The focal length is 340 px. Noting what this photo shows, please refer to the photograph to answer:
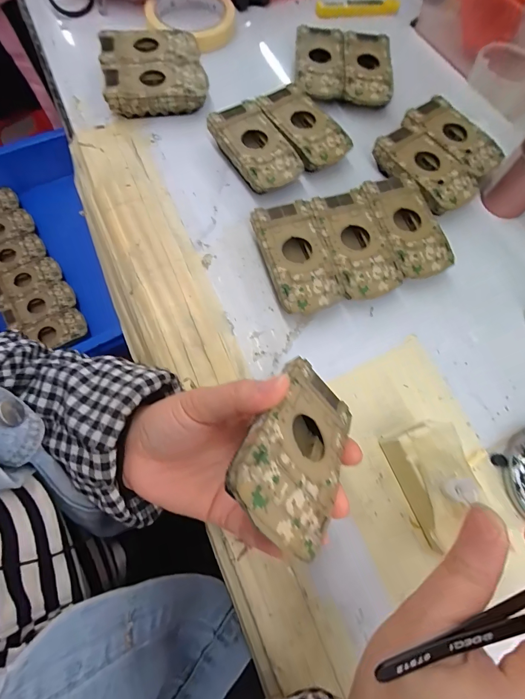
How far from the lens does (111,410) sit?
0.199m

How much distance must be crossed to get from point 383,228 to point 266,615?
11.42 inches

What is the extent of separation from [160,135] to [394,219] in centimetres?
24.1

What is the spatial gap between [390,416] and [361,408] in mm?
21

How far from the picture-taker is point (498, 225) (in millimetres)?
328

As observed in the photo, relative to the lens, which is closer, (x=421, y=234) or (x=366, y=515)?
(x=366, y=515)

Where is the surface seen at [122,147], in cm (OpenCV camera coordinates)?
(-13.6, -19.5, 33.1)

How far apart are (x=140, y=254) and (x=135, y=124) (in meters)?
0.160

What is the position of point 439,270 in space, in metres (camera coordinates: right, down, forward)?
(0.144, -0.064, 0.280)

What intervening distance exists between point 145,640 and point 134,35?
1.750 ft

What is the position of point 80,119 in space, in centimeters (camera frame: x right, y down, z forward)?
(-17.9, -22.7, 33.9)

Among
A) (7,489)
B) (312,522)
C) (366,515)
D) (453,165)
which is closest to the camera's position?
(312,522)

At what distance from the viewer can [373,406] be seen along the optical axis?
0.834 ft

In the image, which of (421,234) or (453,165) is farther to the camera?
(453,165)

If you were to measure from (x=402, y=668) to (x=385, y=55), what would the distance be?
0.496 meters

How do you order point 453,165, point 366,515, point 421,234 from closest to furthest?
1. point 366,515
2. point 421,234
3. point 453,165

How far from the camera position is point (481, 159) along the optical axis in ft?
1.056

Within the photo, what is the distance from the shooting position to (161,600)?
10.16 inches

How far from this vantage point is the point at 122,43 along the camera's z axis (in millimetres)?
343

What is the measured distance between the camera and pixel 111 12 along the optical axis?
15.69 inches

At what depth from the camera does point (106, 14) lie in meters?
0.396

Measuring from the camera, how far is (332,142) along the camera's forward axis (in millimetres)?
317

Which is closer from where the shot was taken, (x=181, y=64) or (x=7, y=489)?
(x=7, y=489)
